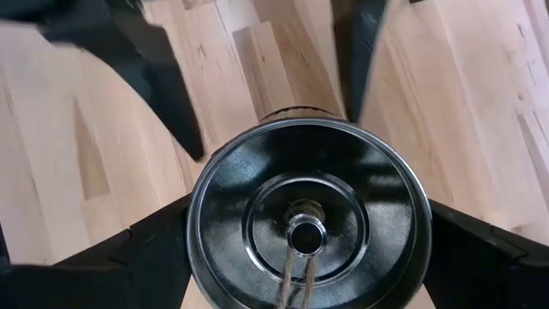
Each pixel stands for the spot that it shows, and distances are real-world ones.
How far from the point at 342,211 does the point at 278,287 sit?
1.22 inches

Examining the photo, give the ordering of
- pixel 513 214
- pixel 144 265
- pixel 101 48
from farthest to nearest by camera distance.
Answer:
pixel 513 214
pixel 101 48
pixel 144 265

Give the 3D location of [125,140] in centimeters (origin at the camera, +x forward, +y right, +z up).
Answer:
(32.3, -17.1, 1.6)

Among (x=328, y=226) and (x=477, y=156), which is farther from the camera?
(x=477, y=156)

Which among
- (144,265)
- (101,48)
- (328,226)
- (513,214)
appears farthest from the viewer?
(513,214)

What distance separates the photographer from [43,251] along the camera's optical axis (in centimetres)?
32.4

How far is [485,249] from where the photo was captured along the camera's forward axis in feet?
0.213

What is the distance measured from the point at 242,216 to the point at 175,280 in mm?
26

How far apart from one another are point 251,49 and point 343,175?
0.269 meters

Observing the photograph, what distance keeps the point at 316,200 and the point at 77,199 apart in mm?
341

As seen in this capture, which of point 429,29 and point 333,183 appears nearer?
point 333,183

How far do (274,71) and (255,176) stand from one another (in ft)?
0.828

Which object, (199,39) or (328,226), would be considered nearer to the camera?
(328,226)

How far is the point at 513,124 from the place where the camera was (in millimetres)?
300

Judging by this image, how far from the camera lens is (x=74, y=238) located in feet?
1.060

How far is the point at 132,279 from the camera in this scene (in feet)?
0.199

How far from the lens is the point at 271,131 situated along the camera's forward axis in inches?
3.18

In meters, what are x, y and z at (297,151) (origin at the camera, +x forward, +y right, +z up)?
(0.082, 0.007, 0.001)

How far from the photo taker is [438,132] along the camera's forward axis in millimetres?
304

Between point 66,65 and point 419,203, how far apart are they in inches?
15.63

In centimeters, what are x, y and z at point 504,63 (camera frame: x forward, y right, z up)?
(30.2, 25.2, 9.9)

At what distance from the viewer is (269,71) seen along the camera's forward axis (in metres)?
0.316

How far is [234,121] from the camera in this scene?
317 millimetres
